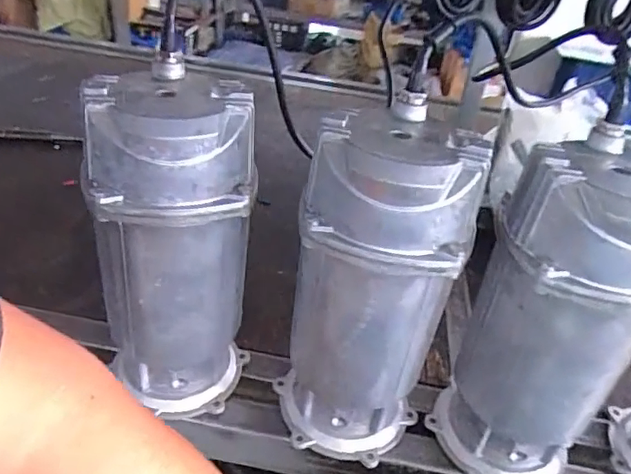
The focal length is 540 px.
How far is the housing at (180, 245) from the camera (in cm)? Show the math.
Endpoints: (167, 80), (167, 416)
Real span ≈ 28.6 cm
Apparent span = 416 - 80 = 336 px
Distance = focal length · real span / apparent span = 540 · 28.6 / 336 = 46.0 cm
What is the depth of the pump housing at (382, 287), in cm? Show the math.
Endpoints: (417, 122), (329, 457)
Real span ≈ 28.8 cm
Apparent span = √((417 - 329)² + (457 - 122)²) = 346 px
Distance = focal length · real span / apparent span = 540 · 28.8 / 346 = 44.9 cm
